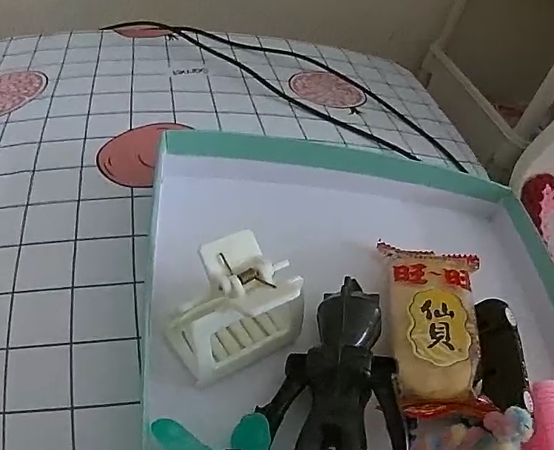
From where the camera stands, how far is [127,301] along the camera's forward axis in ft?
0.632

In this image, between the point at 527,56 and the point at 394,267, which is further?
the point at 527,56

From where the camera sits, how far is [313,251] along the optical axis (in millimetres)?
234

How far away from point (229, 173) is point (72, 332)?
12.3cm

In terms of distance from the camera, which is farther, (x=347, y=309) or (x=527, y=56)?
(x=527, y=56)

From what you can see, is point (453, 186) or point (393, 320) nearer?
point (393, 320)

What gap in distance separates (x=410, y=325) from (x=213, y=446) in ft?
0.317

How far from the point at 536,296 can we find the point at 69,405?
26.4 centimetres

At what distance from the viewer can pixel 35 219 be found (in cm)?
21.4

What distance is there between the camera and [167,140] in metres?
0.233

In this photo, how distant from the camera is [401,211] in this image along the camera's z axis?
0.277 meters

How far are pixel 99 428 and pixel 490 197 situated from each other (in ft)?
0.902

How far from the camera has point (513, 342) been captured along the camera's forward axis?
0.183 meters

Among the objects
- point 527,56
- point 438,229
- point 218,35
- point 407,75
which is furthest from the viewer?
point 527,56

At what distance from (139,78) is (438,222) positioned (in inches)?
9.45

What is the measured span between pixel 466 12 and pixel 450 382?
503mm

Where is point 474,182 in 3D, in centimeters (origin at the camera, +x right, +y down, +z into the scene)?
(12.9, -3.4, 28.3)

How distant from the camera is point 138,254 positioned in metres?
0.212

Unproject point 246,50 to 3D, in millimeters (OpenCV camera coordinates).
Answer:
(-27, -165, 402)

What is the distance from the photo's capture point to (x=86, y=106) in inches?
11.55

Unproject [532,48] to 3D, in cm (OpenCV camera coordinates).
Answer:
(34.3, -27.0, 52.9)

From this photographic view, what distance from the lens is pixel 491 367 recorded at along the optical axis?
18.0 centimetres

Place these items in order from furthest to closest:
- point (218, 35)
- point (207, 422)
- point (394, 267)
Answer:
1. point (218, 35)
2. point (394, 267)
3. point (207, 422)
